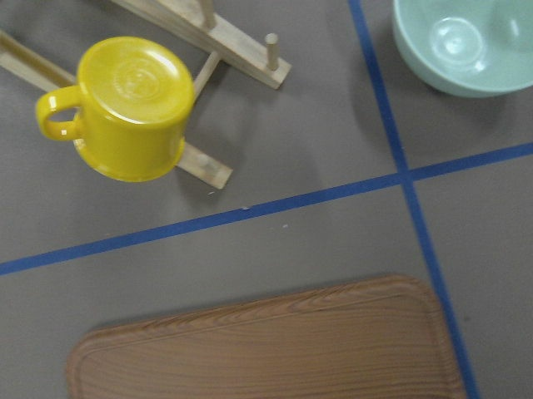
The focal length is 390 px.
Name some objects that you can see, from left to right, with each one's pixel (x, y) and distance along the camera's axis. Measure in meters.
- yellow mug: [127, 113]; 0.215 m
- brown wooden tray: [387, 337]; 0.295 m
- light green bowl: [467, 48]; 0.319 m

